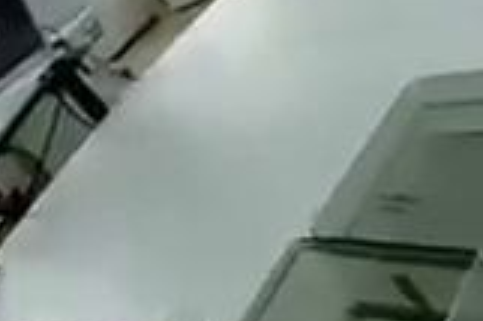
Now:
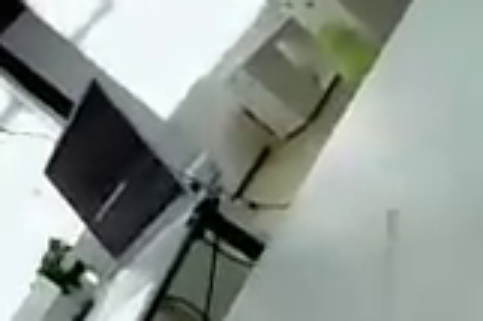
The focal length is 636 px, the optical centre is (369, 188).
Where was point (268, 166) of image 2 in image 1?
[151, 35]
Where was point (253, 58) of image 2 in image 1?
out of view
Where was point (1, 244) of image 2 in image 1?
out of view
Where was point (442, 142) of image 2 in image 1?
[283, 50]
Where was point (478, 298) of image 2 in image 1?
[261, 205]
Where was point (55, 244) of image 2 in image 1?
out of view
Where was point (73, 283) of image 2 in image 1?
out of view
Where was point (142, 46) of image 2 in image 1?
out of view
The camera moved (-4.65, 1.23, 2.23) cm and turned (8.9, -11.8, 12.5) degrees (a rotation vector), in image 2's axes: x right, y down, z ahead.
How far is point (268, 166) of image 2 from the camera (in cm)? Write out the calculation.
Match in image 1: (151, 35)
Lens distortion: too large to triangulate
Depth by eye: about 492.7 cm
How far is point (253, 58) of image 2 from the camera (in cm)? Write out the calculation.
Match in image 1: out of view, so can't triangulate
Depth by eye: about 472.9 cm
